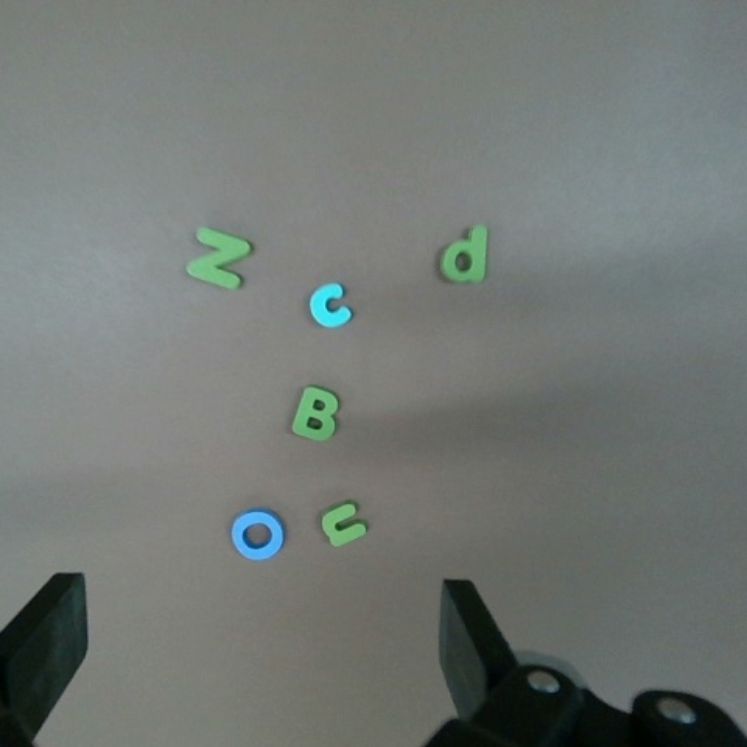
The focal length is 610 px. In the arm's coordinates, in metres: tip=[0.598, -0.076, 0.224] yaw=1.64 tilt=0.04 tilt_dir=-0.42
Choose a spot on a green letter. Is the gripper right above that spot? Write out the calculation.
Green letter: at (319, 405)
Spot straight below the gripper: (292, 437)
Gap right in the picture ~ 0.017 m
Gap up in the picture ~ 0.020 m
Picture right, in the arm's axes = (cos(yaw), sin(yaw)) = (cos(1.64), sin(1.64)) = (-0.069, 0.998)
Picture up, in the arm's axes = (-sin(yaw), cos(yaw)) = (-0.998, -0.069)
Move = gap right * picture right + gap up * picture up = 0.017 * (-0.069, 0.998) + 0.020 * (-0.998, -0.069) = (-0.021, 0.016) m
Target = tip + move = (0.598, -0.076) + (-0.021, 0.016) = (0.577, -0.060) m
Length of the move = sqrt((-0.021)**2 + 0.016**2) = 0.026 m
Lined up (within 0.02 m)? 0.026 >= 0.02, so no
